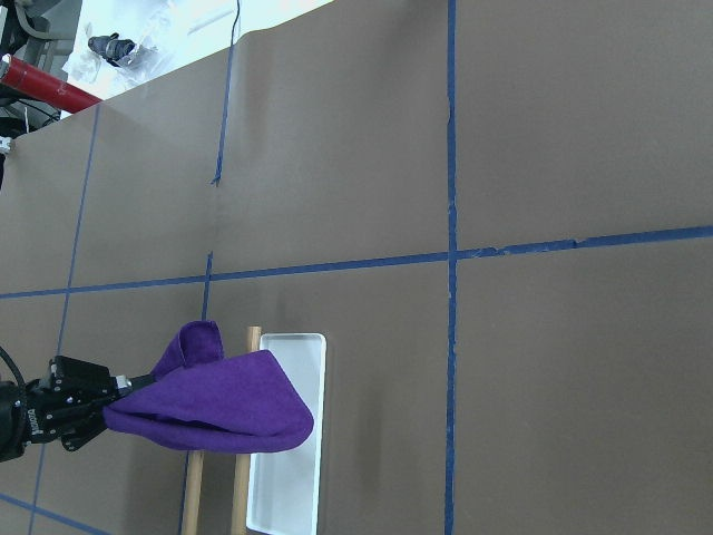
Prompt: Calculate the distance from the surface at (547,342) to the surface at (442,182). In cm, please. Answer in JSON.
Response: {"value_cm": 21.8}

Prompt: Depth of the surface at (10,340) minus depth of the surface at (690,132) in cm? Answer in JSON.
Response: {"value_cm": 64.2}

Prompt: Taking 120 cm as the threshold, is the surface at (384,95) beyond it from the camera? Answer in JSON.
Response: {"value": false}

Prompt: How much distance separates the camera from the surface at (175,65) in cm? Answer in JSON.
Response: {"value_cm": 114.0}

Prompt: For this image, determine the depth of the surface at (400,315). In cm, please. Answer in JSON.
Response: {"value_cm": 60.0}

